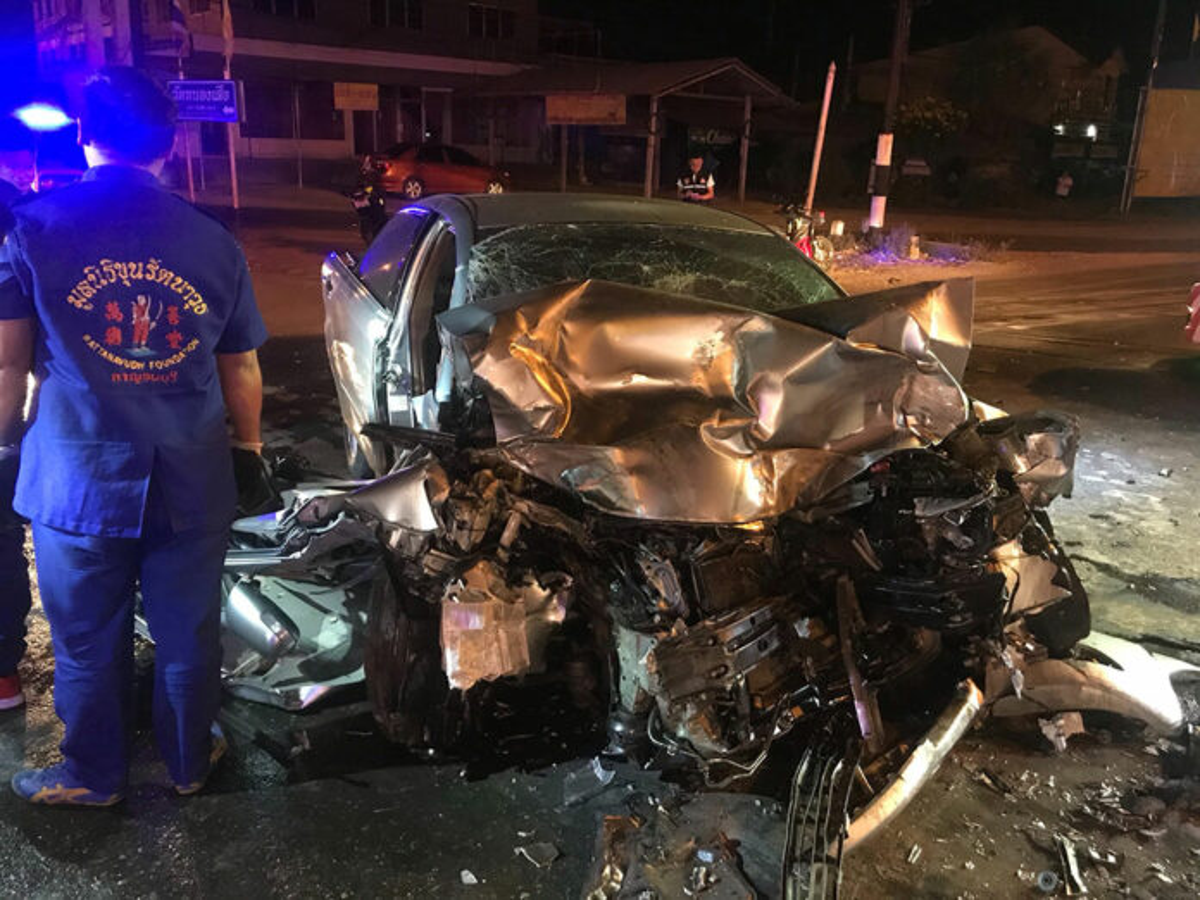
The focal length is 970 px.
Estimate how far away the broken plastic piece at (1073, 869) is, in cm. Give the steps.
Edge pixels: (1065, 836), (1077, 897)
True size: about 18.1 cm
Size in the image = sqrt((1077 - 1065)^2 + (897 - 836)^2) = 62 px
Distance = focal length * true size / size in the image = 970 * 18.1 / 62 = 283.2 cm
